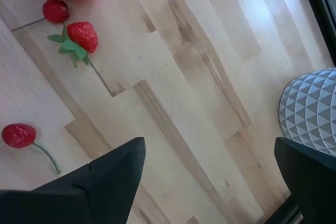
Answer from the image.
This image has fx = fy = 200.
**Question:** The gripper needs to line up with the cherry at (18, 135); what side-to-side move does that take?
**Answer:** 6.8 inches to the left

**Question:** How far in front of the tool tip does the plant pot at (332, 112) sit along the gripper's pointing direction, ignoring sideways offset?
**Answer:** 5.0 inches

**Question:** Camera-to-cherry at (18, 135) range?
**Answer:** 7.2 inches

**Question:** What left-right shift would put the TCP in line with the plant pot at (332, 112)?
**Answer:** 5.9 inches to the right

